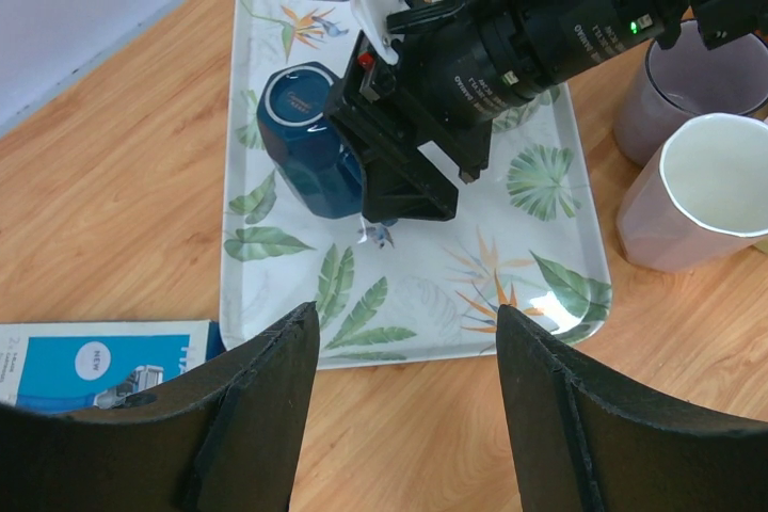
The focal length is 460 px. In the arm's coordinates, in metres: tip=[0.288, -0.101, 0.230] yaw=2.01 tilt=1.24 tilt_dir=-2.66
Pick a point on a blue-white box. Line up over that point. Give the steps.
Blue-white box: pixel (54, 368)
Going straight down, the gripper lands at: (438, 379)
Offset right in the image ≈ -0.292 m
Offset up in the image ≈ 0.004 m
Image right, in the arm's axes = (cos(yaw), sin(yaw)) = (cos(2.01), sin(2.01)) = (-0.425, 0.905)
Image up, in the arm's axes = (-sin(yaw), cos(yaw)) = (-0.905, -0.425)
Move = offset right · image right + offset up · image up = -0.292 · (-0.425, 0.905) + 0.004 · (-0.905, -0.425) = (0.120, -0.266) m
Goal = tip + move = (0.288, -0.101) + (0.120, -0.266) = (0.408, -0.367) m
Length of the move = √(0.120² + (-0.266)²) = 0.292 m
Lined up to begin with (within 0.02 m)? 0.292 ≥ 0.02, so no
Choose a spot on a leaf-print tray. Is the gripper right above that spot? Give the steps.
Leaf-print tray: pixel (410, 283)
Going straight down, the gripper lands at: (438, 379)
Offset right in the image ≈ -0.022 m
Offset up in the image ≈ 0.076 m
Image right, in the arm's axes = (cos(yaw), sin(yaw)) = (cos(2.01), sin(2.01)) = (-0.425, 0.905)
Image up, in the arm's axes = (-sin(yaw), cos(yaw)) = (-0.905, -0.425)
Move = offset right · image right + offset up · image up = -0.022 · (-0.425, 0.905) + 0.076 · (-0.905, -0.425) = (-0.059, -0.052) m
Goal = tip + move = (0.288, -0.101) + (-0.059, -0.052) = (0.229, -0.153) m
Length of the move = √((-0.059)² + (-0.052)²) = 0.079 m
Lined up (within 0.02 m)? 0.079 ≥ 0.02, so no
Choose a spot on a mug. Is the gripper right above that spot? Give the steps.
Mug: pixel (717, 192)
Going straight down, the gripper lands at: (438, 379)
Offset right in the image ≈ 0.196 m
Offset up in the image ≈ 0.119 m
Image right, in the arm's axes = (cos(yaw), sin(yaw)) = (cos(2.01), sin(2.01)) = (-0.425, 0.905)
Image up, in the arm's axes = (-sin(yaw), cos(yaw)) = (-0.905, -0.425)
Move = offset right · image right + offset up · image up = 0.196 · (-0.425, 0.905) + 0.119 · (-0.905, -0.425) = (-0.191, 0.127) m
Goal = tip + move = (0.288, -0.101) + (-0.191, 0.127) = (0.097, 0.026) m
Length of the move = √((-0.191)² + 0.127²) = 0.229 m
Lined up (within 0.02 m)? 0.229 ≥ 0.02, so no
